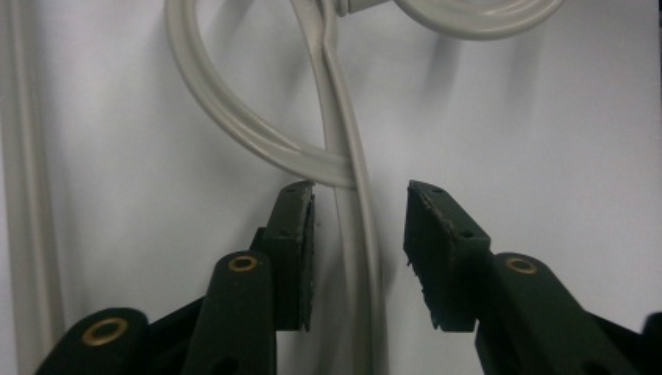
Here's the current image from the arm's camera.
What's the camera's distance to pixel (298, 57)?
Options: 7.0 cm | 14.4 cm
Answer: 14.4 cm
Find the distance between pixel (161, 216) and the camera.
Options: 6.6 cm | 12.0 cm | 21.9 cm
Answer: 12.0 cm
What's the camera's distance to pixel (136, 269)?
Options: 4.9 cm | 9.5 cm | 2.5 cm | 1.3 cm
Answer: 9.5 cm
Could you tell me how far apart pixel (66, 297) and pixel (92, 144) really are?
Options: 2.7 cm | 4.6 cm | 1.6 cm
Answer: 4.6 cm
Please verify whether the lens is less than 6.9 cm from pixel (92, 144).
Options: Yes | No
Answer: No
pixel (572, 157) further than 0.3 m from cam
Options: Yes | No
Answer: No
